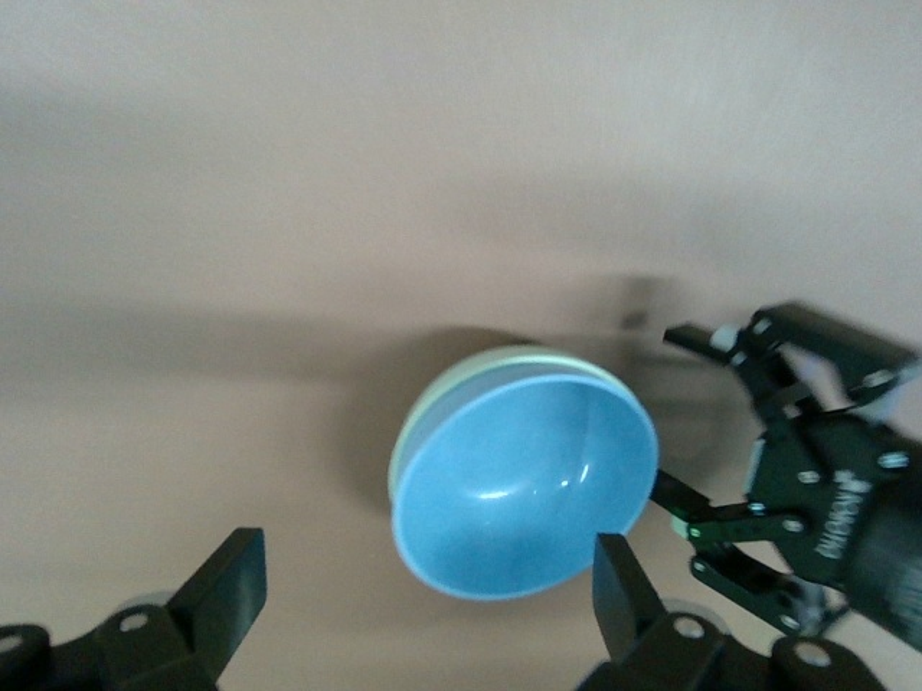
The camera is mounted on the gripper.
> Left or right: where is the blue bowl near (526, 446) relative to the jaws?
Right, I think.
> How far should the end effector advance along its axis to be level with the blue bowl?
Around 14.4 centimeters forward.
